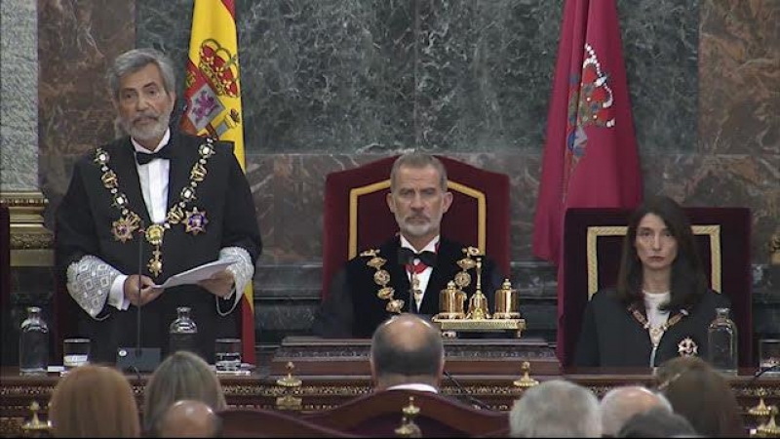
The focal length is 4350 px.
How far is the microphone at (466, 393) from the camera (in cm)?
1505.5
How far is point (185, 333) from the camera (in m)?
15.77
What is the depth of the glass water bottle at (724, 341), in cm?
1591.4
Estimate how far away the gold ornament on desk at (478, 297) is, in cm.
1648.4
